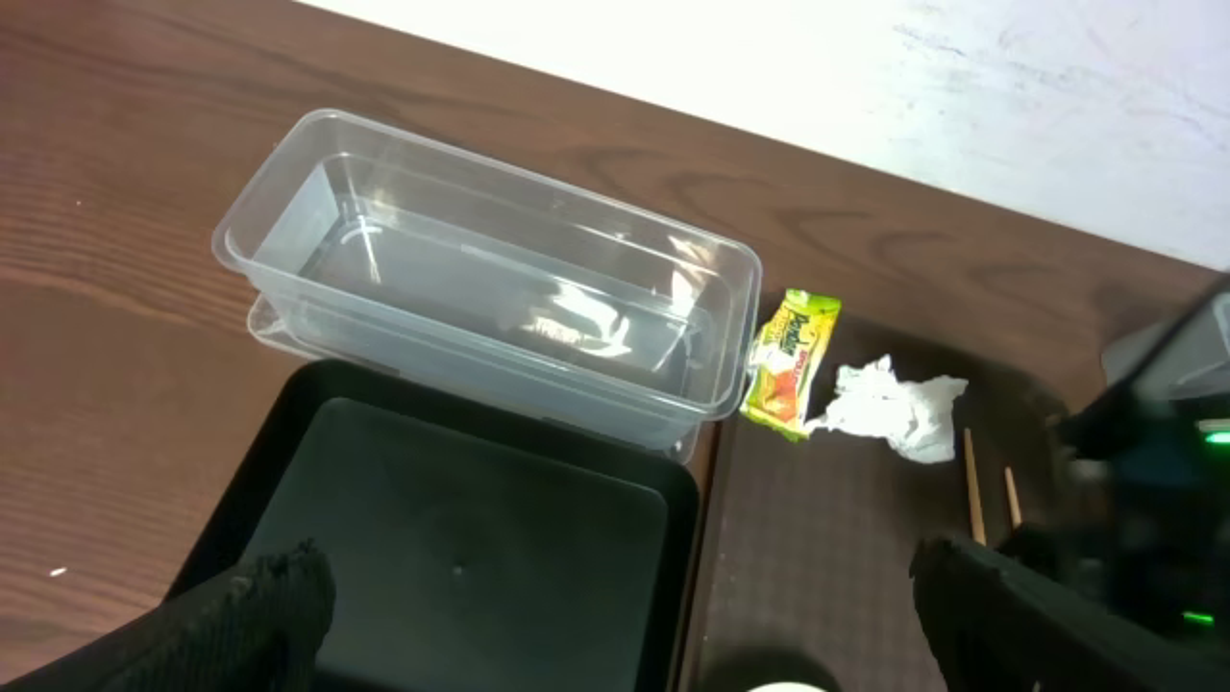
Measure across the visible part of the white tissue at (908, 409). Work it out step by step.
Physical size ≈ 9.1 cm
Opposite edges: (837, 390), (952, 422)
Size in pixels = sqrt((952 - 837)^2 + (422 - 390)^2) = 119 px
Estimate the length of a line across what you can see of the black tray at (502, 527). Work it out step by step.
Physical size ≈ 27.5 cm
Opposite edges: (224, 492), (675, 628)
Size in pixels = sqrt((675 - 224)^2 + (628 - 492)^2) = 471 px
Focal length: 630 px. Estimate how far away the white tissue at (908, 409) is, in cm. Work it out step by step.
Depth = focal length * physical size / size in pixels = 630 * 9.1 / 119 = 48.2 cm
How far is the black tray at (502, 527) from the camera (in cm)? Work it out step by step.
Depth = focal length * physical size / size in pixels = 630 * 27.5 / 471 = 36.8 cm
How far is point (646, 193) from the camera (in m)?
0.566
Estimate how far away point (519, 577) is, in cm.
39.0
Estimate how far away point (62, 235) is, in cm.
44.3
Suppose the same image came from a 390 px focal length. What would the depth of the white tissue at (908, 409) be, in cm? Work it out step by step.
Depth = focal length * physical size / size in pixels = 390 * 9.1 / 119 = 29.8 cm
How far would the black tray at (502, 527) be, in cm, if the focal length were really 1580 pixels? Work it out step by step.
Depth = focal length * physical size / size in pixels = 1580 * 27.5 / 471 = 92.3 cm
